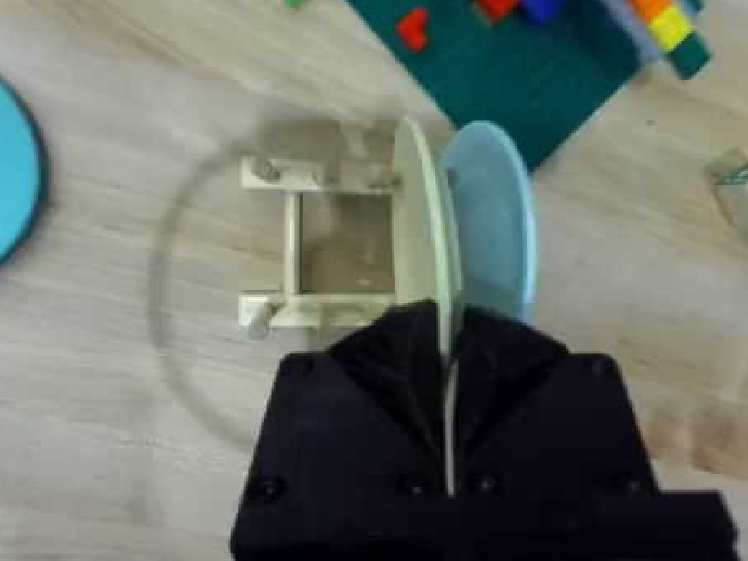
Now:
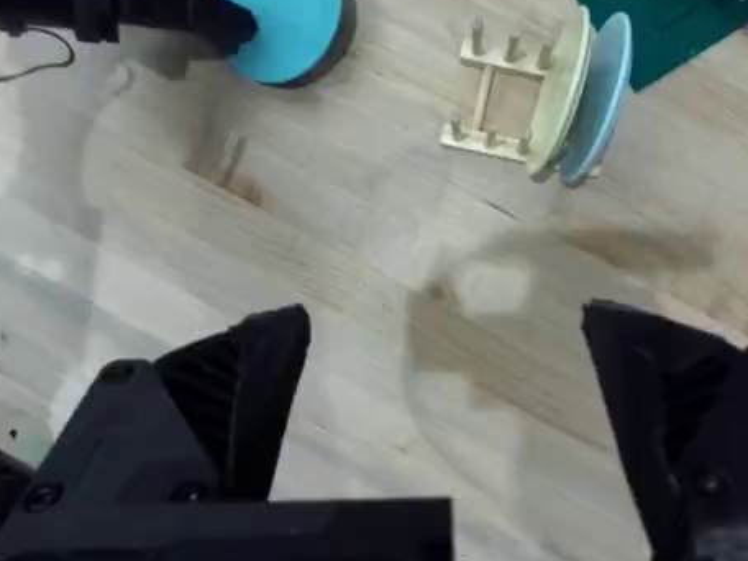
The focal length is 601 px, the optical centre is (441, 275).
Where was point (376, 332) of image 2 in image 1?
out of view
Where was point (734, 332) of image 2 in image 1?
[678, 466]
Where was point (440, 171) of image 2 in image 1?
[251, 360]
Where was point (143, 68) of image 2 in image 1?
out of view
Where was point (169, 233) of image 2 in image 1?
out of view
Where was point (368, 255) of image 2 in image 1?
[164, 512]
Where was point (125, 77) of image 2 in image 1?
out of view
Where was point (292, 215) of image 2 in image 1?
[12, 488]
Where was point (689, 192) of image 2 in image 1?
[600, 310]
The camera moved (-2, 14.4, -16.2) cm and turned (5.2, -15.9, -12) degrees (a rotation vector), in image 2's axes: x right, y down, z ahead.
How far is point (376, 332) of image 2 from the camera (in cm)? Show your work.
In image 1: out of view, so can't triangulate
Depth ~ 48.8 cm
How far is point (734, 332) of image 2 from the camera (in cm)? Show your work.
In image 1: (678, 466)
Lens distortion: small
With the camera's turn undone = (678, 466) rotated by (-5.2, 15.9, 12) degrees = (850, 640)
Parallax in y = 640 - 332 = 308 px
Pixels from centre = 640 - 275 = 365 px
Depth = (focal length * move down - pixels from centre * move ahead) / parallax = (601 * 14.4 - 365 * (-16.2)) / 308 = (8654.4 - (-5913)) / 308 = 14567.4 / 308 = 47.3 cm
